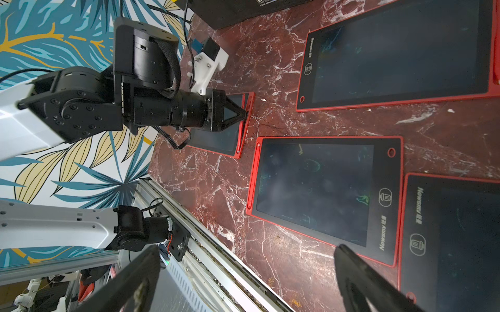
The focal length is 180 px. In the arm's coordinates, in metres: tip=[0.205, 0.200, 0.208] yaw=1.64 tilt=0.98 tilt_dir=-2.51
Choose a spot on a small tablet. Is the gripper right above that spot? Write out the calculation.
Small tablet: at (325, 183)
Spot straight below the gripper: (335, 231)
Gap right in the picture ≈ -0.004 m
Gap up in the picture ≈ 0.060 m
Picture right, in the arm's axes = (cos(yaw), sin(yaw)) = (cos(1.64), sin(1.64)) = (-0.069, 0.998)
Picture up, in the arm's axes = (-sin(yaw), cos(yaw)) = (-0.998, -0.069)
Move = gap right × picture right + gap up × picture up = -0.004 × (-0.069, 0.998) + 0.060 × (-0.998, -0.069) = (-0.060, -0.008) m
New position = tip + move = (0.205, 0.200) + (-0.060, -0.008) = (0.145, 0.192) m
Distance to move = √((-0.060)² + (-0.008)²) = 0.061 m
Lined up (within 0.02 m)? 0.061 ≥ 0.02, so no
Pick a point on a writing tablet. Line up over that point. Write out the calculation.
Writing tablet: at (412, 51)
Spot straight below the gripper: (335, 231)
Gap right in the picture ≈ 0.121 m
Gap up in the picture ≈ 0.205 m
Picture right, in the arm's axes = (cos(yaw), sin(yaw)) = (cos(1.64), sin(1.64)) = (-0.069, 0.998)
Picture up, in the arm's axes = (-sin(yaw), cos(yaw)) = (-0.998, -0.069)
Move = gap right × picture right + gap up × picture up = 0.121 × (-0.069, 0.998) + 0.205 × (-0.998, -0.069) = (-0.213, 0.107) m
New position = tip + move = (0.205, 0.200) + (-0.213, 0.107) = (-0.008, 0.307) m
Distance to move = √((-0.213)² + 0.107²) = 0.238 m
Lined up already (within 0.02 m)? 0.238 ≥ 0.02, so no
